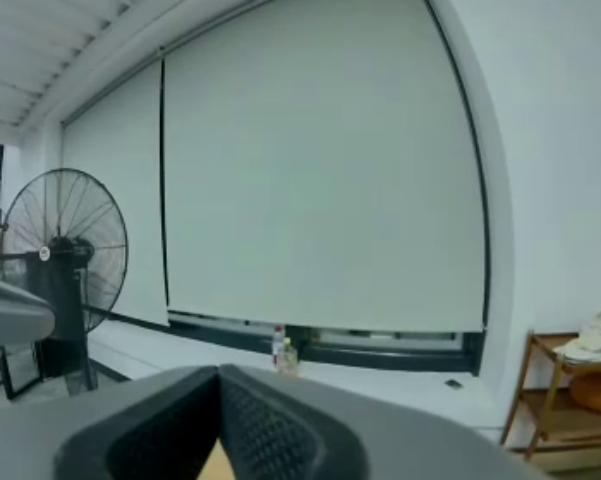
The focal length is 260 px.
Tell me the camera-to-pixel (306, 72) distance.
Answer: About 4.3 feet
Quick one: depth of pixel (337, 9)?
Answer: About 4.1 feet
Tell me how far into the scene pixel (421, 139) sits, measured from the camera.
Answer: About 3.9 feet
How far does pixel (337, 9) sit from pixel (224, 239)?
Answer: About 4.9 feet
